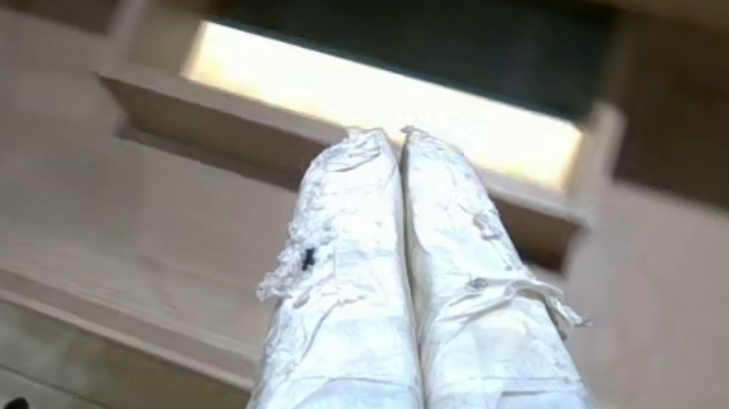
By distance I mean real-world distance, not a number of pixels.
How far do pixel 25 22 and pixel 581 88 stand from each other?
1.687ft

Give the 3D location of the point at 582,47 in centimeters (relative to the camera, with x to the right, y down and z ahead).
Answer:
(19.9, -14.4, 76.1)

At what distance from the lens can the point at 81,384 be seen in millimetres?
873

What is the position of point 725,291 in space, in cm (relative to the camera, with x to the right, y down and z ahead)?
(29.0, 7.0, 67.4)

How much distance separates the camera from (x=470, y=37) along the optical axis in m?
0.77

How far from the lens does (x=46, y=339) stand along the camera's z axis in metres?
0.89

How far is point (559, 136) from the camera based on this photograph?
734 mm

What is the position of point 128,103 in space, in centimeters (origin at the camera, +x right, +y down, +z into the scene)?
(-19.4, -8.4, 67.0)

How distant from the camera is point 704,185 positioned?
70.2 cm

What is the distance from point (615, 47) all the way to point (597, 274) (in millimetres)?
183

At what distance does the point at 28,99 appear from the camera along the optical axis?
0.73 m

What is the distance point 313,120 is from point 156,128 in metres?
0.17

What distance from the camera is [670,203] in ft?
2.29

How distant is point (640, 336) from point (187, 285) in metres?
0.37

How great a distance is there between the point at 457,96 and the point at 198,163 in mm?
240

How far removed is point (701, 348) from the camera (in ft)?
2.17

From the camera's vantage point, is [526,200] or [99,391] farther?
[99,391]

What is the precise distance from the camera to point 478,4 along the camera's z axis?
0.78 meters

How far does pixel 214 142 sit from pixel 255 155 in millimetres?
37
